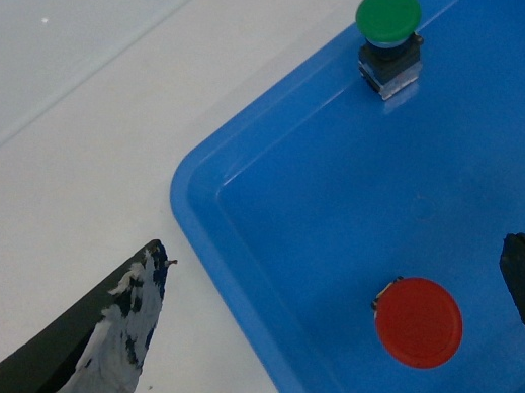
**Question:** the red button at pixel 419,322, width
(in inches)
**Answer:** roughly 1.5 in

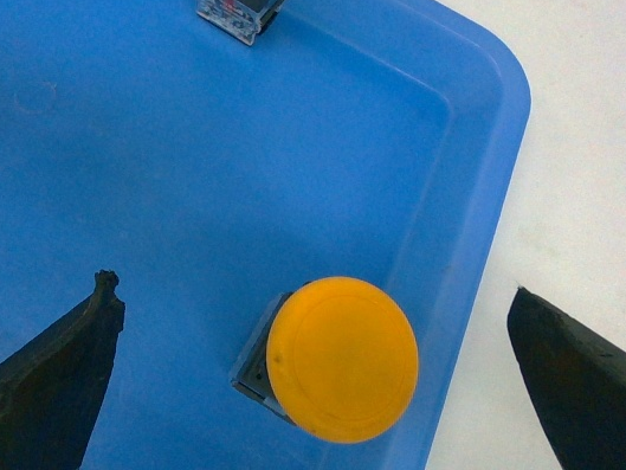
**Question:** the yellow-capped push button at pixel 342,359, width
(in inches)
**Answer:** roughly 1.4 in

